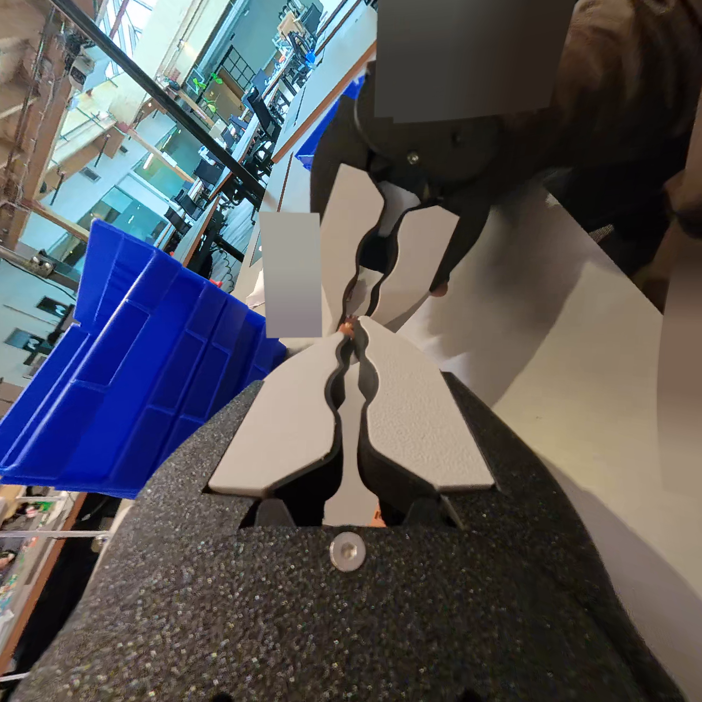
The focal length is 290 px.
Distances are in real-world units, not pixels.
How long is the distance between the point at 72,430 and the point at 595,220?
0.427 m

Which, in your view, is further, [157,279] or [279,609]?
[157,279]

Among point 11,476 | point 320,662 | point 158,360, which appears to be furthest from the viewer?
point 158,360

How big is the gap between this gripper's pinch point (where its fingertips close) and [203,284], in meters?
0.237

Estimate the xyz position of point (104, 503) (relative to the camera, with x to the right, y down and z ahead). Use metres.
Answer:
(-1.122, 0.692, 1.337)

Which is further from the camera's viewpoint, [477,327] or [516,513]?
[477,327]

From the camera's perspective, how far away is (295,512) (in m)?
0.072

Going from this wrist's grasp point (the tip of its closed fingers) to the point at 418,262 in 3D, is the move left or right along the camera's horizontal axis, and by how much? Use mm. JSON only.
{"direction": "right", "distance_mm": 35}

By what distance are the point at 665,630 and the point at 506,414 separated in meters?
0.099

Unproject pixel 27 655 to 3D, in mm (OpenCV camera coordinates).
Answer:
(-1235, 1164, 1125)

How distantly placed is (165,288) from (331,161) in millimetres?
215

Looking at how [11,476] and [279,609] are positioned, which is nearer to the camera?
[279,609]

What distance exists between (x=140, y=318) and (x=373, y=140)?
0.237 metres

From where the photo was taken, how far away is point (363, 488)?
8.79 inches

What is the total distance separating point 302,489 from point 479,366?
0.173 metres

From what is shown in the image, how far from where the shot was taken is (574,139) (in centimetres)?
21.0

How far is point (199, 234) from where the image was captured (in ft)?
7.796

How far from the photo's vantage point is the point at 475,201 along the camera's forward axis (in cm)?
15.0

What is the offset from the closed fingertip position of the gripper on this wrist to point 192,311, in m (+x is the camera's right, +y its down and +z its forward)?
(-0.157, -0.029, 0.149)

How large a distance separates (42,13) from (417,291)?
717.2 centimetres

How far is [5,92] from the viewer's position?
427.0 centimetres

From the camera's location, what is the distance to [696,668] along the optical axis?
102 mm

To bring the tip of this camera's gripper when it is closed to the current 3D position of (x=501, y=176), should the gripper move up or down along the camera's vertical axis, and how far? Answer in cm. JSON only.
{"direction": "up", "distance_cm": 11.8}

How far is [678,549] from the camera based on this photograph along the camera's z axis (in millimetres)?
117

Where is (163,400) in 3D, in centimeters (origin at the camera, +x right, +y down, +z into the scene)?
(-16.2, 4.3, 25.4)

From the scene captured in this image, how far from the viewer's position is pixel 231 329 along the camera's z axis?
1.049 feet

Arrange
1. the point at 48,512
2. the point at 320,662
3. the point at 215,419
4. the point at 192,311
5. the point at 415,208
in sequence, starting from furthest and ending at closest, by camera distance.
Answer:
1. the point at 48,512
2. the point at 192,311
3. the point at 415,208
4. the point at 215,419
5. the point at 320,662
